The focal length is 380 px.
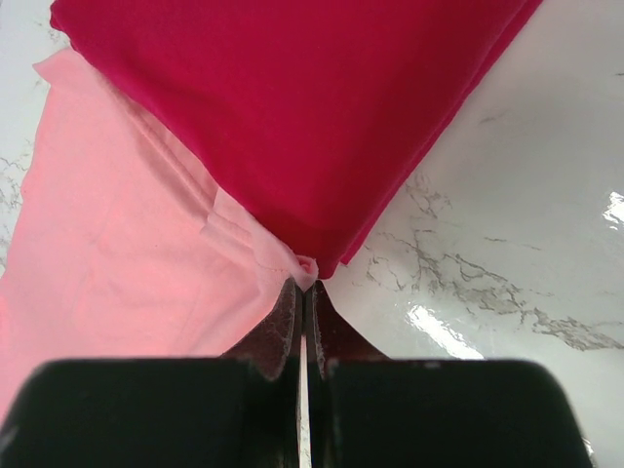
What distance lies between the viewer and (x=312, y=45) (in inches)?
5.72

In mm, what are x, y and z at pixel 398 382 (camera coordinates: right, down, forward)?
(8, 13, 33)

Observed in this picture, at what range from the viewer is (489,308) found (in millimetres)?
163

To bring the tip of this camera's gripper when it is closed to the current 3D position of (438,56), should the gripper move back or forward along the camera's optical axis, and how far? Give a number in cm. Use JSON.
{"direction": "back", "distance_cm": 1.8}

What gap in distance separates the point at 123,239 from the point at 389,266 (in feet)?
0.704

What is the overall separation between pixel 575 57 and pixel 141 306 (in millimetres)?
300

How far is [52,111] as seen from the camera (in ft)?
1.076

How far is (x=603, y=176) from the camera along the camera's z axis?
5.38 inches

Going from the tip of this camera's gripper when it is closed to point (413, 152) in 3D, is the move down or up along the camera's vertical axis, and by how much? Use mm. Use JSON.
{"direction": "up", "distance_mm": 51}

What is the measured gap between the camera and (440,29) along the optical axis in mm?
129

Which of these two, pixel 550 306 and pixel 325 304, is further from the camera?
pixel 550 306

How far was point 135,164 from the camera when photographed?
10.71 inches

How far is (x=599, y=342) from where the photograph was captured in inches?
5.64

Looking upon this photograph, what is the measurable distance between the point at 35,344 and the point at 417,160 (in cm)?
44.9

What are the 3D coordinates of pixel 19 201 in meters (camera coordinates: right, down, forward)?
(-0.305, -0.035, 0.394)

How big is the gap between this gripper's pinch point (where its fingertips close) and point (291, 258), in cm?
1.3

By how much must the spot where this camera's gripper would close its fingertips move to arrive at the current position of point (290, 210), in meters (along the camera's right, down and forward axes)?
(-0.006, -0.031, 0.005)

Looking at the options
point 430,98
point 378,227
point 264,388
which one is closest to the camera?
point 264,388

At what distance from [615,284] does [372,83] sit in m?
0.116

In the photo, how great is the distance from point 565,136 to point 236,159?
0.129m

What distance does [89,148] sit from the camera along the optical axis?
30.6 centimetres

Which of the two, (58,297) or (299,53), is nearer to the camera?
(299,53)

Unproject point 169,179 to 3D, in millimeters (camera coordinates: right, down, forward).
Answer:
(-94, -37, 254)

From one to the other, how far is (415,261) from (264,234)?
0.071 m

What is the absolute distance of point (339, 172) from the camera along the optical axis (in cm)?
14.5

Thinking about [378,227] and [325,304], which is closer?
[325,304]

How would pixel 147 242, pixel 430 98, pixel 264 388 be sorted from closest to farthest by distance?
pixel 264 388
pixel 430 98
pixel 147 242
